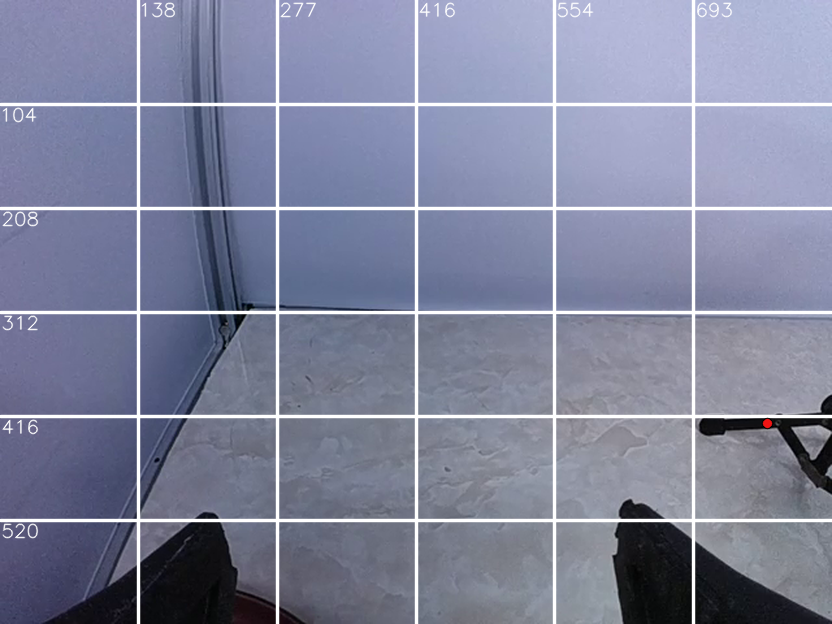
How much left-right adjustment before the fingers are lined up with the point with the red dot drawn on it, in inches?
10.4 right
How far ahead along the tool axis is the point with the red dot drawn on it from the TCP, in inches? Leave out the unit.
5.6
